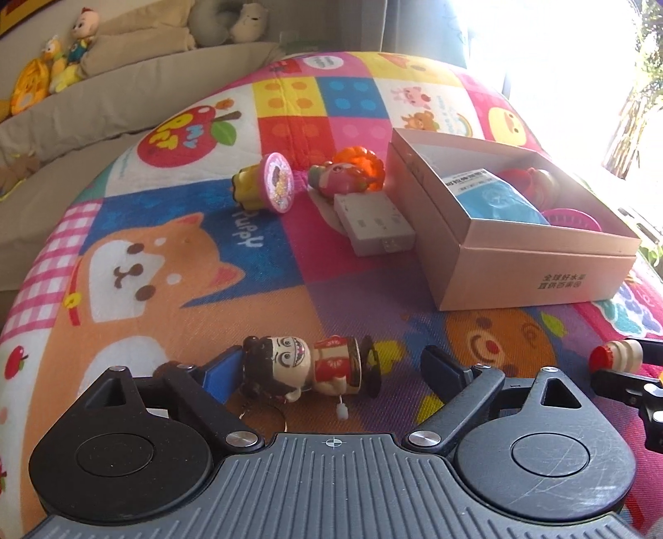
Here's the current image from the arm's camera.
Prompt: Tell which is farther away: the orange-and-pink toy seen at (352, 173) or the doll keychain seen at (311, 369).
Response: The orange-and-pink toy

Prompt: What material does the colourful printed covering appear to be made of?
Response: It appears to be made of woven fabric.

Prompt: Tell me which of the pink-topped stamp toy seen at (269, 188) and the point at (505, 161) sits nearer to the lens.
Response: The pink-topped stamp toy seen at (269, 188)

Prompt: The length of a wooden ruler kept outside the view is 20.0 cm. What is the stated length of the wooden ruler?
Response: 20.0 cm

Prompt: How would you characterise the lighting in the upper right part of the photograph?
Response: The upper right is overexposed by very bright light.

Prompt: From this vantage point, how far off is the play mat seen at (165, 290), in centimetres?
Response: 19.9 centimetres

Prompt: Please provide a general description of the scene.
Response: A black and grey gripper faces a colourful surface printed with cartoon animals and fruit. Several small toys, a white rectangular object and an open pink box containing items rest on it. A beige sofa with cushions and plush-like figures is visible in the background.

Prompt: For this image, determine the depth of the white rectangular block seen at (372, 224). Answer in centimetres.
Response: 24.2 centimetres

